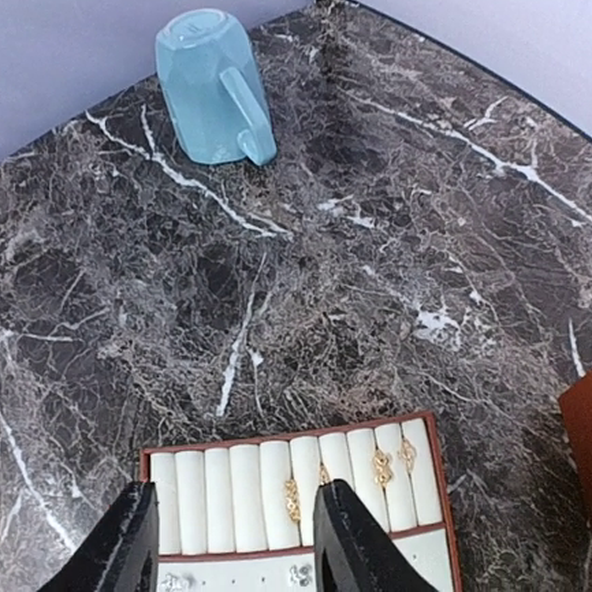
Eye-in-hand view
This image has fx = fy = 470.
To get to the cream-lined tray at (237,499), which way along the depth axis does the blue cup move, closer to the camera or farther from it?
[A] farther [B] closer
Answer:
B
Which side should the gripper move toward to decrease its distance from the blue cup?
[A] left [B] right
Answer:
A
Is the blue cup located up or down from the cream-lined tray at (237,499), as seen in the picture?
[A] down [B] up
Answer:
B
